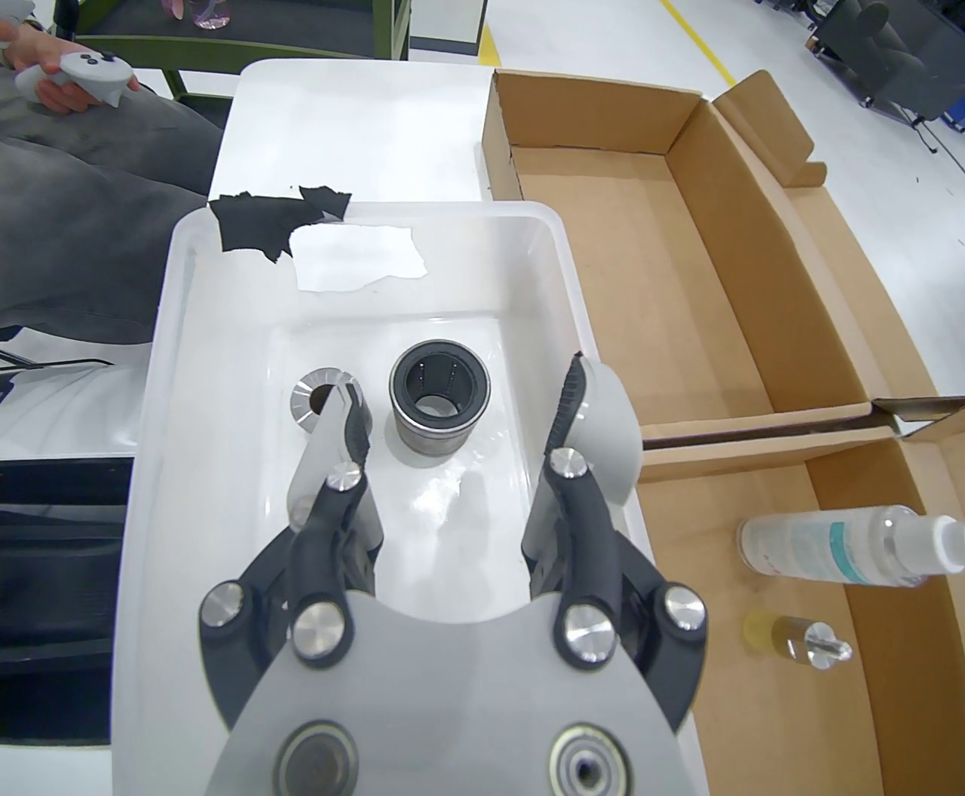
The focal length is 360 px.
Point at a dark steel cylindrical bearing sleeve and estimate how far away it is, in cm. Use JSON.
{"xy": [440, 396], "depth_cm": 24.0}
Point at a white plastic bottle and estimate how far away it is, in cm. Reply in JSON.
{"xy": [831, 543], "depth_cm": 17.7}
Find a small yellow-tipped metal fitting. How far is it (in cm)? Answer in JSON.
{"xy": [799, 642], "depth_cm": 18.1}
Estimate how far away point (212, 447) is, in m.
0.189
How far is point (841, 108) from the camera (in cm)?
200.4
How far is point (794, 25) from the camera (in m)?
2.551
